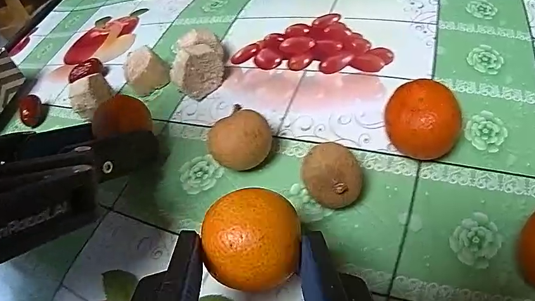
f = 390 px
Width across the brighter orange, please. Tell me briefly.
I'd say 0.030 m.

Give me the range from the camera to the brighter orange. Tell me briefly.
Roughly 0.111 m.

